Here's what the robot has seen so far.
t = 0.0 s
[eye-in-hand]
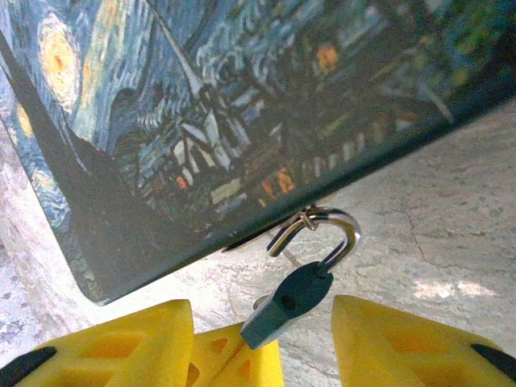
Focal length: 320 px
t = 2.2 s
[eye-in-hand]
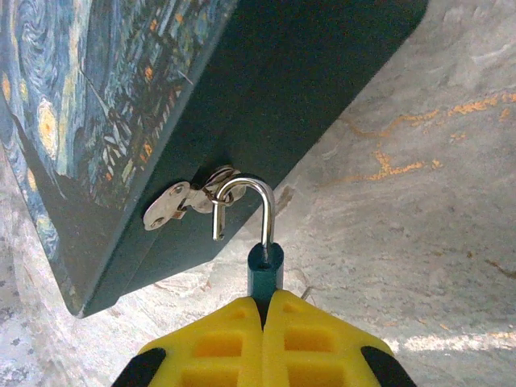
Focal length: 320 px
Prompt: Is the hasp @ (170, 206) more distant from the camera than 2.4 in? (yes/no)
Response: yes

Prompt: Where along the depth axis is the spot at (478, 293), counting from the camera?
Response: 4.0 in

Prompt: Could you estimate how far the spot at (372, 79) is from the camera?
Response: 4.4 in

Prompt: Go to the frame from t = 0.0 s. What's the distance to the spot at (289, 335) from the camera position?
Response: 6.3 in

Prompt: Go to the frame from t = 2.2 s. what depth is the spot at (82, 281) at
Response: 4.8 in

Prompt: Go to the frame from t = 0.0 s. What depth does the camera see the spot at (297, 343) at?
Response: 6.3 in

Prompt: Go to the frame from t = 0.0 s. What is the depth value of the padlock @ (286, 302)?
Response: 3.8 in

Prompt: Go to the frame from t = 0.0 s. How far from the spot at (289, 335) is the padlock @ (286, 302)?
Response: 3.0 in

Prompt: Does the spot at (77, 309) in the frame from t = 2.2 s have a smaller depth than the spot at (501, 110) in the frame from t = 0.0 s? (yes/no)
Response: no

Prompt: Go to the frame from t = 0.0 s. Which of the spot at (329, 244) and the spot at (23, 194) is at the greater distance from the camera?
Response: the spot at (23, 194)

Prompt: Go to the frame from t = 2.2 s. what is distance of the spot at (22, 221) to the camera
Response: 18.8 in

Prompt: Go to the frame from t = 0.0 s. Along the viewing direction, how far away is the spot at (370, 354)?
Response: 2.5 in

